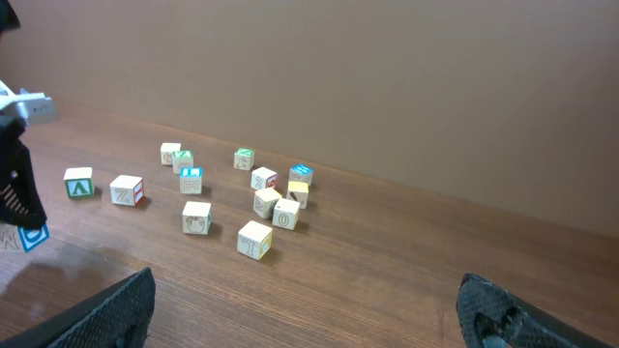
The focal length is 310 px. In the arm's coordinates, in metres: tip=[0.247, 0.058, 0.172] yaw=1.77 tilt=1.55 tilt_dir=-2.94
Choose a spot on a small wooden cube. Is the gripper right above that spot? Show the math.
Small wooden cube: at (252, 243)
Going straight down, the gripper lands: below the image
Error right in the image ≈ -0.038 m
Error up in the image ≈ 0.218 m
Image right, in the arm's axes = (cos(yaw), sin(yaw)) = (cos(1.77), sin(1.77)) = (-0.198, 0.980)
Image up, in the arm's axes = (-sin(yaw), cos(yaw)) = (-0.980, -0.198)
Move = error right × image right + error up × image up = -0.038 × (-0.198, 0.980) + 0.218 × (-0.980, -0.198) = (-0.206, -0.080) m
Target = tip + move = (0.247, 0.058) + (-0.206, -0.080) = (0.041, -0.022) m
Distance to move = √((-0.206)² + (-0.080)²) = 0.221 m
Lined up (within 0.02 m)? 0.221 ≥ 0.02, so no
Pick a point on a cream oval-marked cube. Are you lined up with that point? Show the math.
Cream oval-marked cube: at (286, 207)
Going straight down, the gripper lands: below the image
Error right in the image ≈ -0.004 m
Error up in the image ≈ 0.292 m
Image right, in the arm's axes = (cos(yaw), sin(yaw)) = (cos(1.77), sin(1.77)) = (-0.198, 0.980)
Image up, in the arm's axes = (-sin(yaw), cos(yaw)) = (-0.980, -0.198)
Move = error right × image right + error up × image up = -0.004 × (-0.198, 0.980) + 0.292 × (-0.980, -0.198) = (-0.285, -0.062) m
Target = tip + move = (0.247, 0.058) + (-0.285, -0.062) = (-0.038, -0.004) m
Distance to move = √((-0.285)² + (-0.062)²) = 0.292 m
Lined up (within 0.02 m)? 0.292 ≥ 0.02, so no
